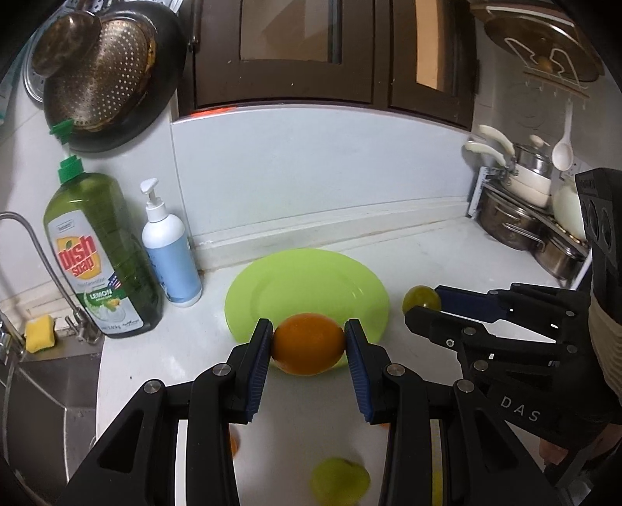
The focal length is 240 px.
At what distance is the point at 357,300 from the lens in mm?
331

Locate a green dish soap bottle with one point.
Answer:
(99, 256)

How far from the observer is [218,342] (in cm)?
27.9

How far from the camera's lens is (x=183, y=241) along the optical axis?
27.6 cm

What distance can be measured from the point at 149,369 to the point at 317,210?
1.226 ft

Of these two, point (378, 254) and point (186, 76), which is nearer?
point (186, 76)

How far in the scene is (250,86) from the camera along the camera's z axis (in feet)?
1.014

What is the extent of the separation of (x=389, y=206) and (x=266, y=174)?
276 mm

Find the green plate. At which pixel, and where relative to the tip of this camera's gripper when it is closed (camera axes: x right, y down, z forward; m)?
(306, 288), offset (-0.002, 0.001, 0.224)

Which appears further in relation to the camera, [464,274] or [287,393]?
[464,274]

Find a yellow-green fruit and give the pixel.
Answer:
(339,480)

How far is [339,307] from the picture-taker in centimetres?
32.4

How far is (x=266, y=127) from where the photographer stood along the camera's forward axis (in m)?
0.307

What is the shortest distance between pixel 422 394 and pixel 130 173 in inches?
15.47

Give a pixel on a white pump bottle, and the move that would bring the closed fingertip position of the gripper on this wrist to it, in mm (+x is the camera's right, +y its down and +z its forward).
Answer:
(170, 248), offset (-168, -54, 128)

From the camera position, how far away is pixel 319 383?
24.0cm

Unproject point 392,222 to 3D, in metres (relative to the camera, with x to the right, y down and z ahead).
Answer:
(0.186, -0.091, 0.500)

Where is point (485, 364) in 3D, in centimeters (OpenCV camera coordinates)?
(7.5, 4.3, 7.4)

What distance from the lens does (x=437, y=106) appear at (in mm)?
446

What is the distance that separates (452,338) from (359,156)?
0.370m

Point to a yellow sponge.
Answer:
(39, 333)

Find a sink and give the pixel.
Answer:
(35, 408)

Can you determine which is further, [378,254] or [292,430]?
[378,254]
